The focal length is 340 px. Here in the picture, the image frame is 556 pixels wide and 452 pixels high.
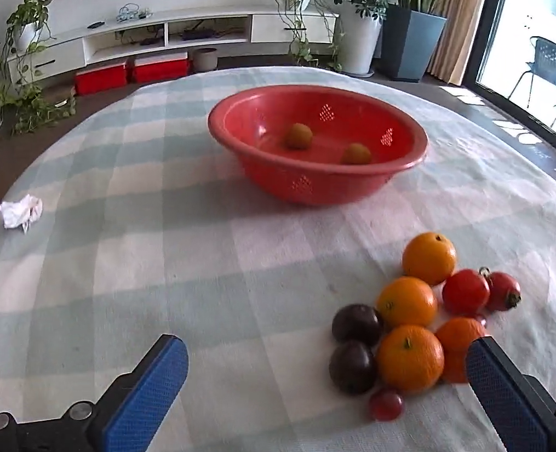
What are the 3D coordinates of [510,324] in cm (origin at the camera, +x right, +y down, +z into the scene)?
(16.7, 7.1, 19.6)

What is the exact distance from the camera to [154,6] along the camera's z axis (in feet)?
5.67

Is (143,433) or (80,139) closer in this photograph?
(143,433)

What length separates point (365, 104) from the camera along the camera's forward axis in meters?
0.34

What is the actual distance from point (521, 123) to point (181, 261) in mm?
2538

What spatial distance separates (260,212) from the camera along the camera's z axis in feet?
0.92

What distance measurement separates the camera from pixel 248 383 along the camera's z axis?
0.17 m

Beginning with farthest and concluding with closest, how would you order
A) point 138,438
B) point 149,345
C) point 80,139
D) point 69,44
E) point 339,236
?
point 69,44, point 80,139, point 339,236, point 149,345, point 138,438

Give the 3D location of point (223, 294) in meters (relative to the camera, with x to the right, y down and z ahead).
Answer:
(-0.036, 0.044, 0.215)

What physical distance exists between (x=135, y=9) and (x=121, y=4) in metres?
0.10

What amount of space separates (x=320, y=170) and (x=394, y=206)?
0.358ft

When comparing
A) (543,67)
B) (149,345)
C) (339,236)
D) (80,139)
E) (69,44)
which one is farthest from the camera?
(543,67)

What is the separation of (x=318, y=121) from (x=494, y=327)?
279mm

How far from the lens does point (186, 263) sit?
23.3cm

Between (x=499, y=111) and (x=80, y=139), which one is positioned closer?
(x=80, y=139)

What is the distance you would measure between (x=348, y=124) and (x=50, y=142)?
5.284 feet

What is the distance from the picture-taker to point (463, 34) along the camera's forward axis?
196.7cm

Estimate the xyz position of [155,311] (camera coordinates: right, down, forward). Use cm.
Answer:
(-7.9, 5.3, 20.2)

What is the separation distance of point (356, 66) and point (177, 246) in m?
2.15

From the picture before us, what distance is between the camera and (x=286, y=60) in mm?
2131

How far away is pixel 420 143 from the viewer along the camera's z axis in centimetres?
26.9

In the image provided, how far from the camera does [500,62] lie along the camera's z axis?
209.2 centimetres

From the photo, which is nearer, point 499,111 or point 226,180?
point 226,180
